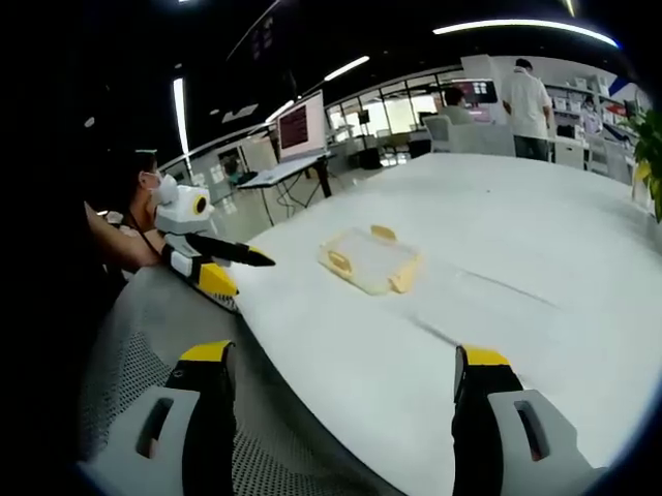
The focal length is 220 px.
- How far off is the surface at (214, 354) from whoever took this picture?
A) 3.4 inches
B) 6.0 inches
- A) 3.4 inches
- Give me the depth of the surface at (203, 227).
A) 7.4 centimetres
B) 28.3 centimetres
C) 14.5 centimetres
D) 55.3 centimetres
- B) 28.3 centimetres
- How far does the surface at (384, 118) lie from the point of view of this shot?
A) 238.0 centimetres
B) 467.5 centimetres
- B) 467.5 centimetres
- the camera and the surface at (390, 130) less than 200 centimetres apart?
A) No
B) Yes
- A) No
